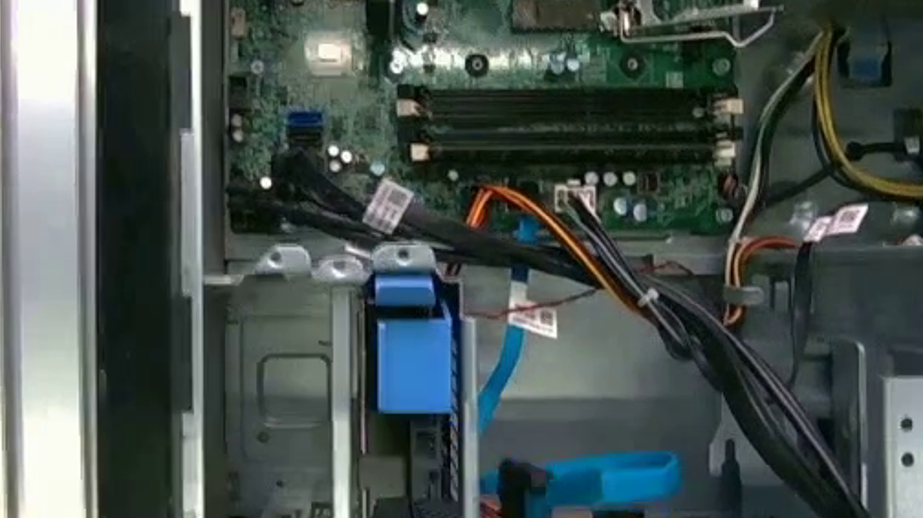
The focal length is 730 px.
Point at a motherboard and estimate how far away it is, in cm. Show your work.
Position in the image: (429, 33)
Opposite edges: (228, 21), (682, 21)
Span in pixels = 682 - 228 = 454 px
Actual span ~ 21.4 cm
Depth = focal length * actual span / span in pixels = 730 * 21.4 / 454 = 34.4 cm
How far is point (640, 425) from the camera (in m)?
0.364
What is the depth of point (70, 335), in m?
0.368
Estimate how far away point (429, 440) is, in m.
0.213
